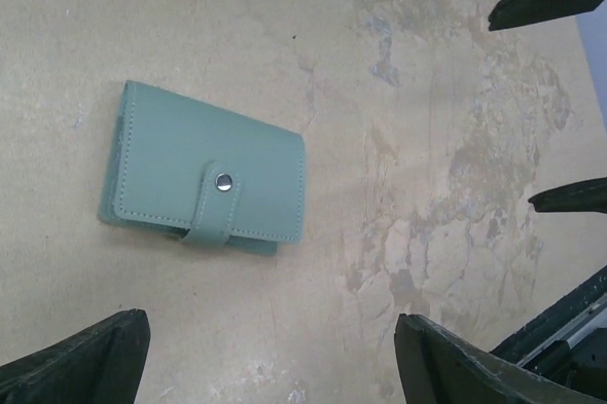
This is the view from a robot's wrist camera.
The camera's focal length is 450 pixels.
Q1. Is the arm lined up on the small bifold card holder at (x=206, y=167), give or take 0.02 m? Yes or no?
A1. No

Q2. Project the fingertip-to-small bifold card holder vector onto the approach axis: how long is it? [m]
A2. 0.107 m

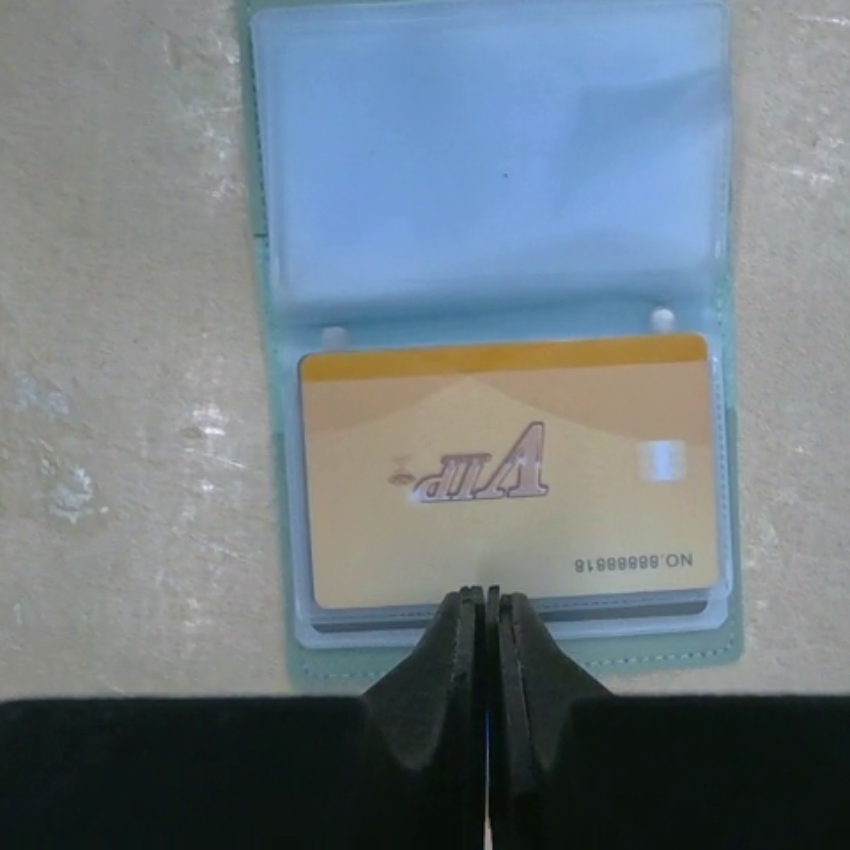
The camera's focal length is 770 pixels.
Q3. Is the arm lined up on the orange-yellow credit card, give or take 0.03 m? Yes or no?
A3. Yes

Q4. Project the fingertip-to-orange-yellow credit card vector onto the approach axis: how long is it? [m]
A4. 0.030 m

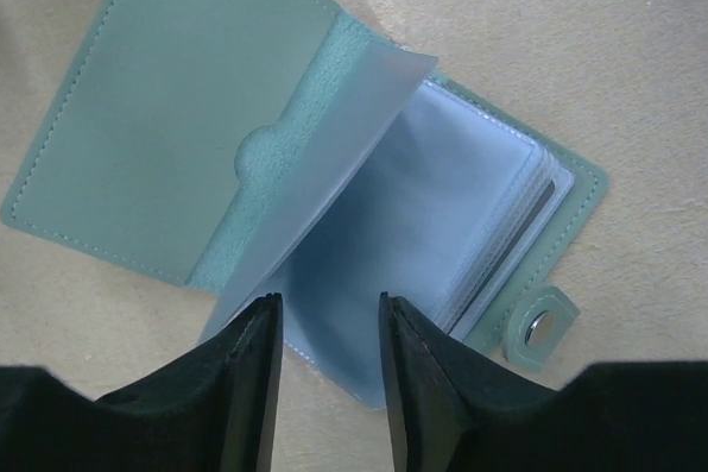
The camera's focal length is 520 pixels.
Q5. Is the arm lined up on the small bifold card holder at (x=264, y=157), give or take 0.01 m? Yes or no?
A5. No

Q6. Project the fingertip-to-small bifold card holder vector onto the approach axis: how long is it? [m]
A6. 0.052 m

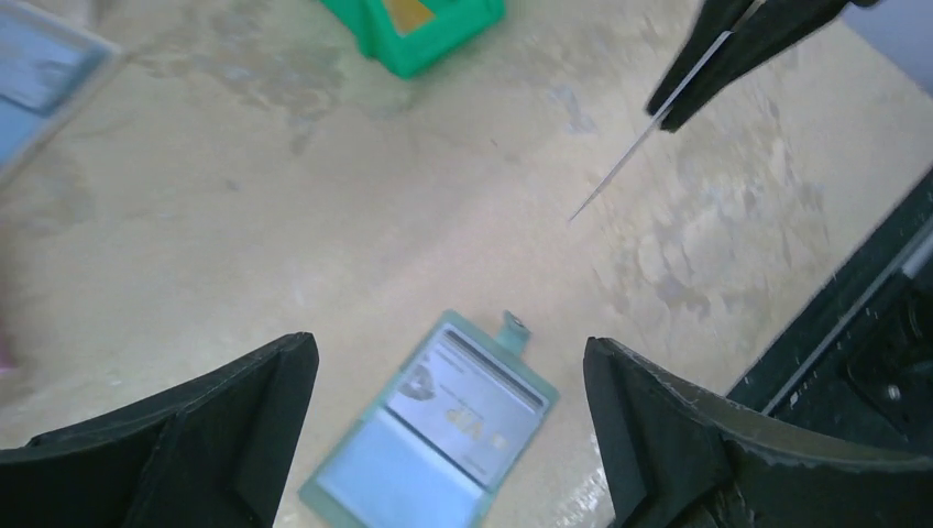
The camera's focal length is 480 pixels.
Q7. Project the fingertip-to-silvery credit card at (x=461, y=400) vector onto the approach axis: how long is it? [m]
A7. 0.068 m

